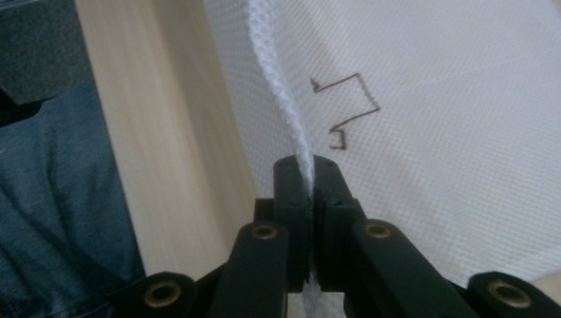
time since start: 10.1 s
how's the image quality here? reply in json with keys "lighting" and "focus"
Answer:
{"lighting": "a bit dim", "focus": "slightly soft"}
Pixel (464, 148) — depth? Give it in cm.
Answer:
22.1 centimeters, roughly.
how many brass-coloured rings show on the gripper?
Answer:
four of them
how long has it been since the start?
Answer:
it's been 10.1 s since the start.
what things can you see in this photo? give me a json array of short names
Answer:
["textured fabric", "gripper", "wooden surface", "blue denim", "dark line mark"]
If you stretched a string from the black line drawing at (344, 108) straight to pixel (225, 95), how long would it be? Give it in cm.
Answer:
Straight line: 8.6 centimeters.
